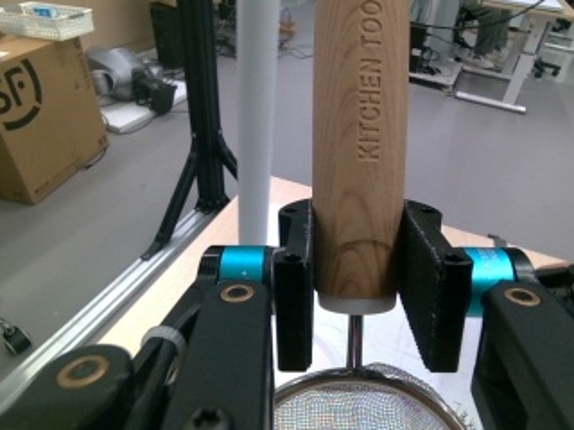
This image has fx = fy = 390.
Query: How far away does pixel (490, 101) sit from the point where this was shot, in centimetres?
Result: about 276.0 centimetres
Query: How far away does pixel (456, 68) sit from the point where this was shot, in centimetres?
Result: about 317.9 centimetres
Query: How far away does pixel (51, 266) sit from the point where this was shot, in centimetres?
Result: about 137.6 centimetres
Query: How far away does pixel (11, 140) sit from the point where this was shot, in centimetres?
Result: about 146.8 centimetres
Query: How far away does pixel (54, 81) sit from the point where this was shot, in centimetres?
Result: about 159.5 centimetres
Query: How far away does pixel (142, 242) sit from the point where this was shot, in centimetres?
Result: about 148.1 centimetres
